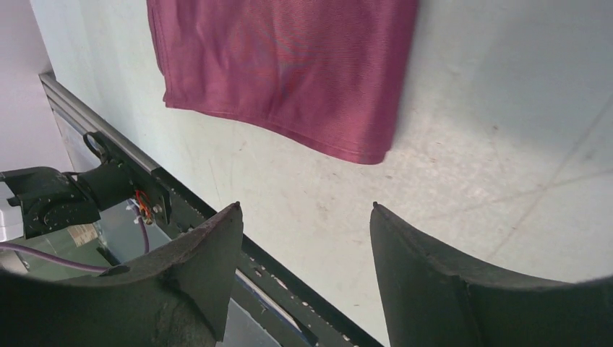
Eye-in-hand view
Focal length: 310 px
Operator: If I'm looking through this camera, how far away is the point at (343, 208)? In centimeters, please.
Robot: 24.5
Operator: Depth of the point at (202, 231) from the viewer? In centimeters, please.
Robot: 10.5
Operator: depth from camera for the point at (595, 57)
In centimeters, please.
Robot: 12.3
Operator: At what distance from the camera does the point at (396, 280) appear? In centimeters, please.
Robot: 10.6
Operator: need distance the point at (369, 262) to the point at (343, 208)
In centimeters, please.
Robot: 5.1
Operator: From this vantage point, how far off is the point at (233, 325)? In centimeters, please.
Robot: 49.4
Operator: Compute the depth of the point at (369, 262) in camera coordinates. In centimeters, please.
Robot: 25.3
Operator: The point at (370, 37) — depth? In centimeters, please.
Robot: 17.2
